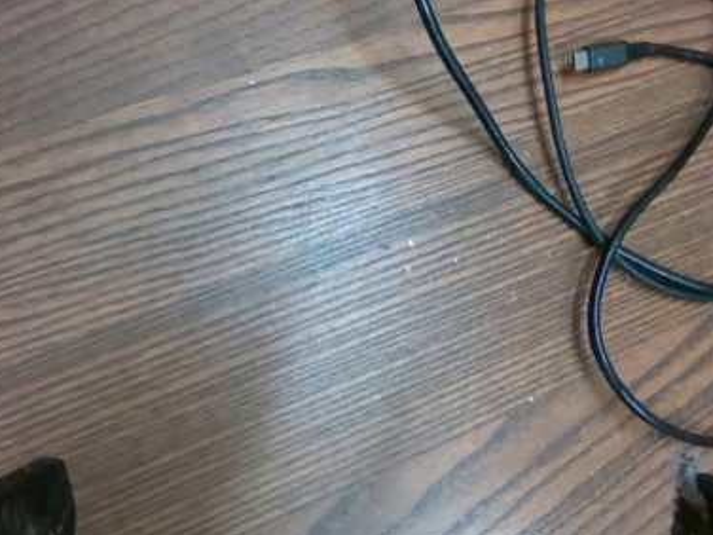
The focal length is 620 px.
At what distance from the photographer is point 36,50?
0.230 metres

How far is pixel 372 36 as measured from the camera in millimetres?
254

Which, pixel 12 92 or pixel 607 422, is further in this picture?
pixel 607 422

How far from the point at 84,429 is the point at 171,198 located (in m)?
0.088

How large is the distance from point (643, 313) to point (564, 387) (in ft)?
0.163

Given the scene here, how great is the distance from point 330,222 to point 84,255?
0.296 feet

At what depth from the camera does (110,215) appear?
228 millimetres

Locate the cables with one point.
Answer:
(598, 239)

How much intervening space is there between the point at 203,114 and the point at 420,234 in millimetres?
95

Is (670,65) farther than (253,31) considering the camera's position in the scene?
Yes

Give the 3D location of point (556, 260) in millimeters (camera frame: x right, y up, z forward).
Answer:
(85, 3, 257)

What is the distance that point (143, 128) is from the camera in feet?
0.767

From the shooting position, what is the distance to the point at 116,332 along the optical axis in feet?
0.735

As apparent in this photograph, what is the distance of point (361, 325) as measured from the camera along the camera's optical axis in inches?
9.44

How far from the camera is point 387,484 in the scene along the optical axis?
23.5 centimetres

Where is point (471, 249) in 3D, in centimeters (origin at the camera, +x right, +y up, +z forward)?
(4.7, 0.7, 25.1)

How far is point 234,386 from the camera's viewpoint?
0.751ft

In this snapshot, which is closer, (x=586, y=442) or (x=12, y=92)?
(x=12, y=92)
